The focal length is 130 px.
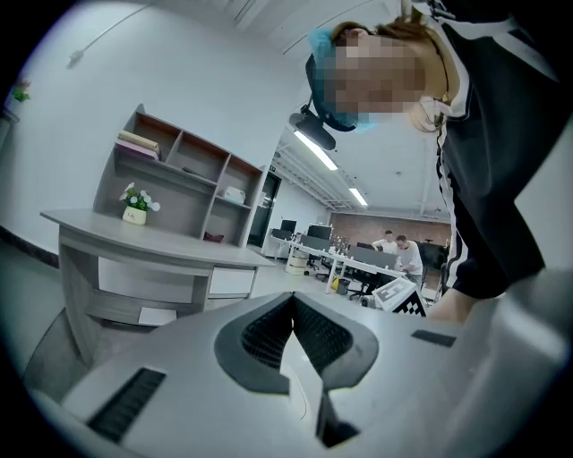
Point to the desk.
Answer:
(152, 246)

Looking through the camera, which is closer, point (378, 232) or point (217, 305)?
point (217, 305)

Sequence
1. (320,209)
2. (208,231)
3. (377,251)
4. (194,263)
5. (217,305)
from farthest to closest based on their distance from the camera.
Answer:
(320,209), (377,251), (208,231), (217,305), (194,263)

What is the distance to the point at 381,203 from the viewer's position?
14.008 feet

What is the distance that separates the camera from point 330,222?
18.939 ft

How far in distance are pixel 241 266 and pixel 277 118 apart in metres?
1.29

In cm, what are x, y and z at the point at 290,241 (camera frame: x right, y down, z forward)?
(3.4, 37.3, 349.7)

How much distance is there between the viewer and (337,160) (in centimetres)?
298.2

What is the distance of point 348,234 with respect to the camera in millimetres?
5097

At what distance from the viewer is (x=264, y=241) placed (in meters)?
4.31

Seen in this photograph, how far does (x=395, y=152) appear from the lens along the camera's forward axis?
201.9 centimetres

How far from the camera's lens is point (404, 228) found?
3.83m

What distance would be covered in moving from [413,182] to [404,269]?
2.12m

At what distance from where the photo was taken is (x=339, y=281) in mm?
2765

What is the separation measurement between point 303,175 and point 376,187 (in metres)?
2.25

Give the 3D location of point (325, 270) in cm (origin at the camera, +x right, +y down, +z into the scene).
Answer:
(123.5, 147.1, 442.9)

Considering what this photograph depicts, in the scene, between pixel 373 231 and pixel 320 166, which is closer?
pixel 320 166

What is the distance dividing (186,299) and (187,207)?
633mm
